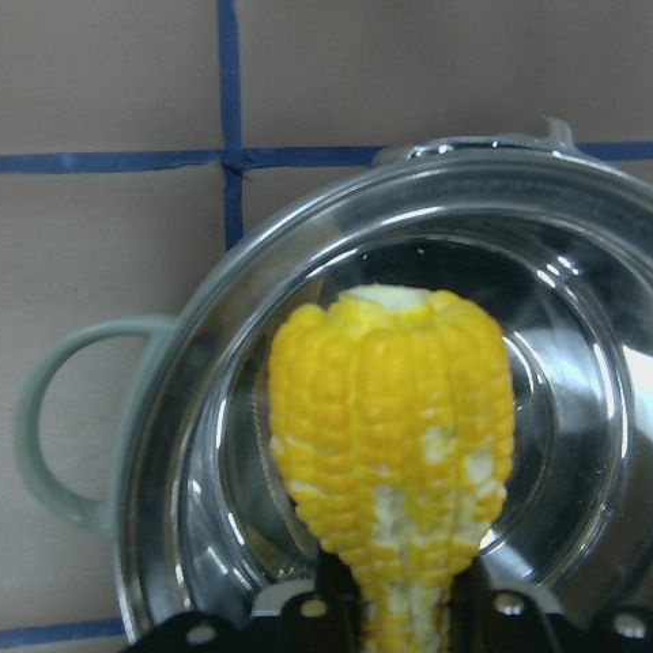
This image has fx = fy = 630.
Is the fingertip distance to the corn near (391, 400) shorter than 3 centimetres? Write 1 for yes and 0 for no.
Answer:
0
